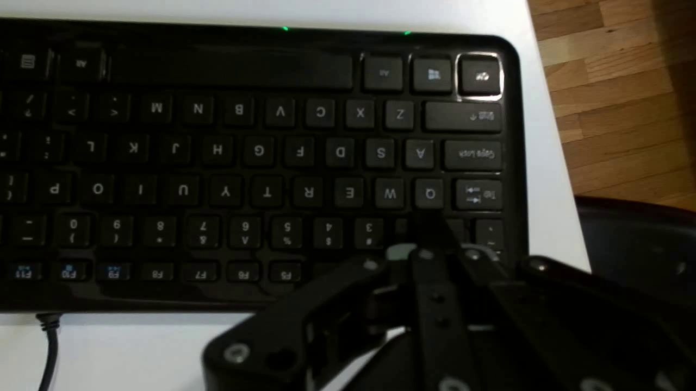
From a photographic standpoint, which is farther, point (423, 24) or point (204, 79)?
point (423, 24)

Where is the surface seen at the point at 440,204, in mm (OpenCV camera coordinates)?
(42, 3, 187)

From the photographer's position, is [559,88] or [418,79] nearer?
[418,79]

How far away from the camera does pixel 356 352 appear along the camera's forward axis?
0.117 m

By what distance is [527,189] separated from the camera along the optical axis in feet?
0.634

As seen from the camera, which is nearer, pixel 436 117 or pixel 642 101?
pixel 436 117

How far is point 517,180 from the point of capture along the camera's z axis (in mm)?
192

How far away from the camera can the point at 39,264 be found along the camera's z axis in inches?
6.98

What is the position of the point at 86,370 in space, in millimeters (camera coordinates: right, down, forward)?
(-130, 86, 196)

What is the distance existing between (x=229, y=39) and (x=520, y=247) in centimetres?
17.2

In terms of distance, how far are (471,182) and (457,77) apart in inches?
2.08

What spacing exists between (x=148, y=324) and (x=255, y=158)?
0.100 meters

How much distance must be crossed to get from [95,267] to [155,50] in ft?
0.343

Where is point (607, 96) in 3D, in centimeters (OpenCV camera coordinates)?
(60.7, -23.8, 94.5)

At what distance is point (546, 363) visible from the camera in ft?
0.246

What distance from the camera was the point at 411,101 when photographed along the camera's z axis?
19.1 cm

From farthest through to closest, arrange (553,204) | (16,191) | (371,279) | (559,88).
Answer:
(559,88)
(553,204)
(16,191)
(371,279)

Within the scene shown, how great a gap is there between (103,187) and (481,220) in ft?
0.573

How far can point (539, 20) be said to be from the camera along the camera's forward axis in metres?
0.944

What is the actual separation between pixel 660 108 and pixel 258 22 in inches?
42.81

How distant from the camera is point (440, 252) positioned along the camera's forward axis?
0.131 m

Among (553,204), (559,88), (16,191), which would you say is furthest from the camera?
(559,88)

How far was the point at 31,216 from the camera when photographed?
0.179 m
